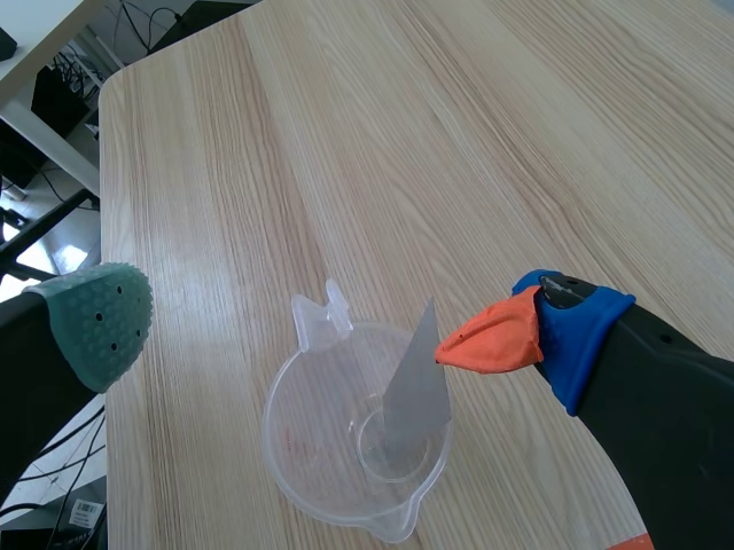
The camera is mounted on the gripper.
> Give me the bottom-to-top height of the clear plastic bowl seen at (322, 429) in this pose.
I'd say 8.8 centimetres.
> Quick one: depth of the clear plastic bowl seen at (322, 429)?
Close to 28.2 centimetres.
